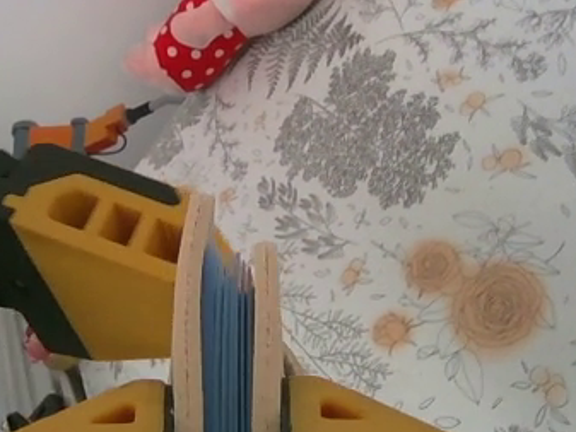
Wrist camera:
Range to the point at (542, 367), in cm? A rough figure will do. Roughly 30 cm
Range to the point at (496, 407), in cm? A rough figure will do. Roughly 30 cm
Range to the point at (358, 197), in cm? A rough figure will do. Roughly 41 cm
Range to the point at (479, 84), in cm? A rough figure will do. Roughly 39 cm
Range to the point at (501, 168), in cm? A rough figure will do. Roughly 36 cm
